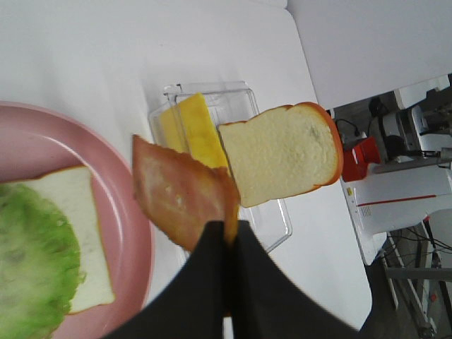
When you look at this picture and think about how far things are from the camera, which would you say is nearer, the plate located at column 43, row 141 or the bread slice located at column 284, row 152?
That would be the plate.

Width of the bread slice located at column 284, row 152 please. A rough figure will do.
About 0.13 meters, judging by the image.

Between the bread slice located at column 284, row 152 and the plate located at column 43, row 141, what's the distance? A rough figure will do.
Around 0.23 meters, point to point.

